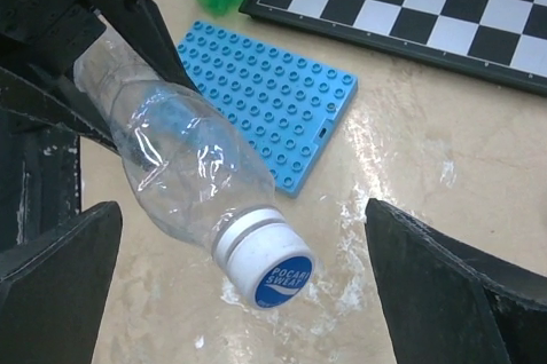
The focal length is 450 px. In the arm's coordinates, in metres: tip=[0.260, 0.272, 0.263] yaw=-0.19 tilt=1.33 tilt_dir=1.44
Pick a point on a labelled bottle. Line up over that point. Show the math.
Labelled bottle: pixel (202, 184)
Going straight down, the gripper lands at: (249, 221)
Offset right in the picture ≈ -0.020 m
Offset up in the picture ≈ 0.019 m
Picture right, in the arm's axes = (cos(yaw), sin(yaw)) = (cos(-0.19), sin(-0.19)) = (0.982, -0.189)
Picture up, in the arm's axes = (-sin(yaw), cos(yaw)) = (0.189, 0.982)
Move = offset right × picture right + offset up × picture up = -0.020 × (0.982, -0.189) + 0.019 × (0.189, 0.982) = (-0.016, 0.022) m
Goal = tip + move = (0.260, 0.272) + (-0.016, 0.022) = (0.244, 0.294) m
Length of the move = √((-0.016)² + 0.022²) = 0.027 m
Already lined up (within 0.02 m)? 0.027 ≥ 0.02, so no
